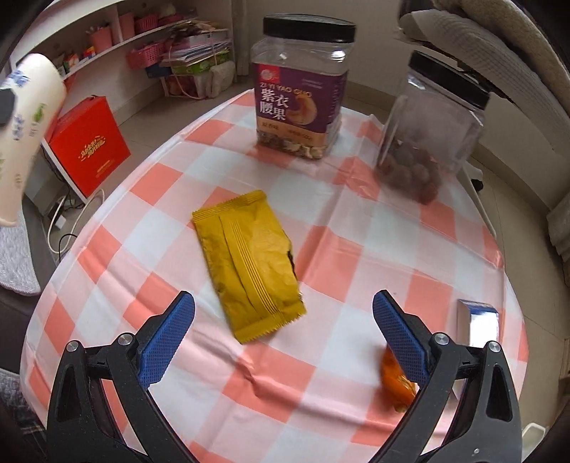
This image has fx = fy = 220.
- From this vantage point, how far off is the tabletop at (356,242)? Give it in cm.
= 19.7
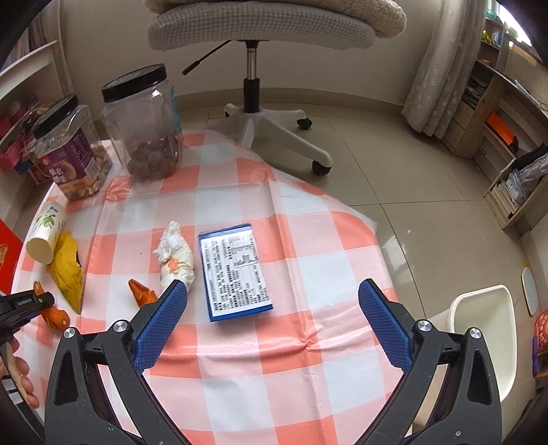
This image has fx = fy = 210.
- From this vantage point, how far off is the office chair at (253,103)? Give it in cm.
= 57.9
